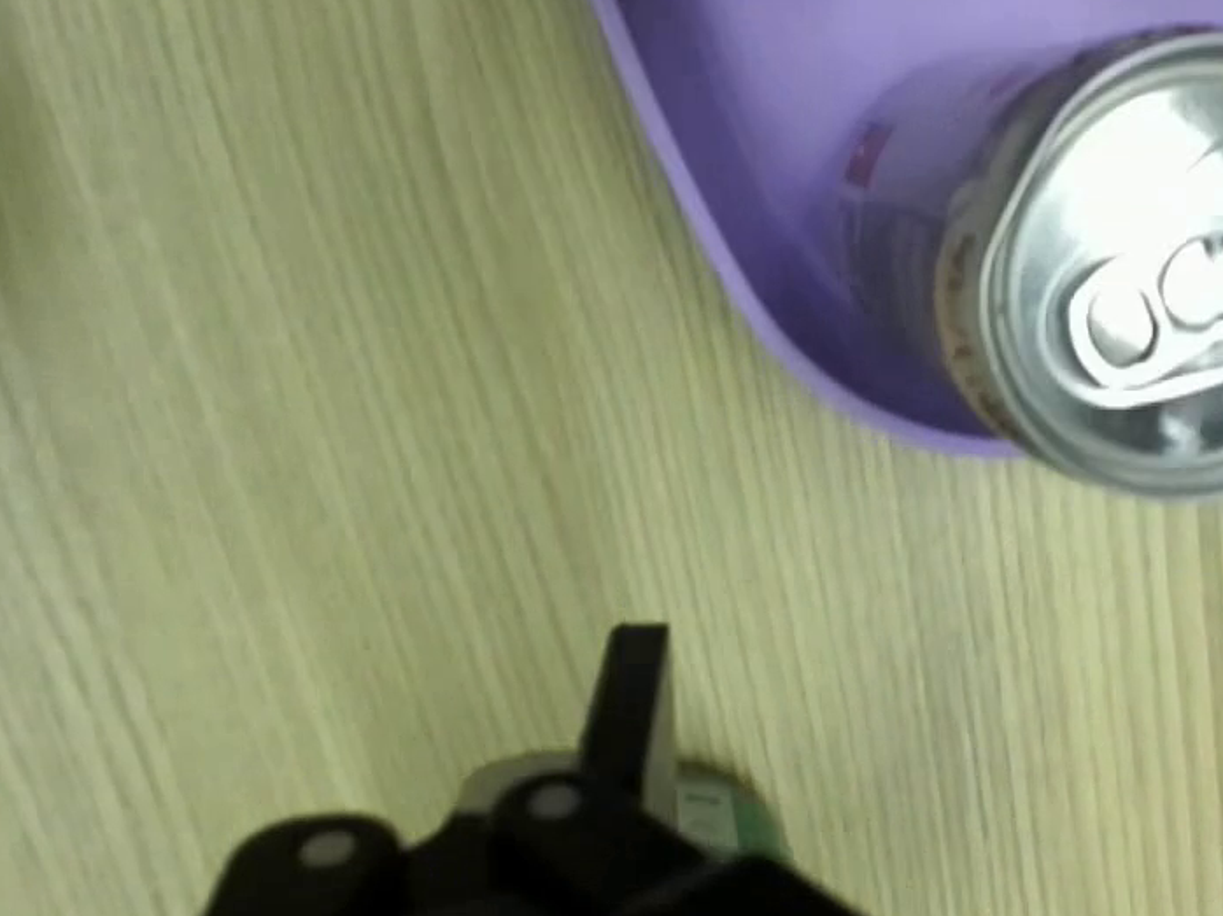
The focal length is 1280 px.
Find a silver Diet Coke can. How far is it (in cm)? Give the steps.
Position in the image: (1136, 233)
Endpoints: (1102, 45), (1174, 498)
Apparent size = √((1174 − 1102)² + (498 − 45)²) = 459 px
True size ≈ 5.3 cm
Depth = focal length × true size ÷ apparent size = 1280 × 5.3 ÷ 459 = 14.8 cm
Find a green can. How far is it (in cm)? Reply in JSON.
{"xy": [722, 797], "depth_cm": 27.1}
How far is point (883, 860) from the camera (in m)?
0.293
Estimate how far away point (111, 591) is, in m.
0.255
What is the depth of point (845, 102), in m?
0.242
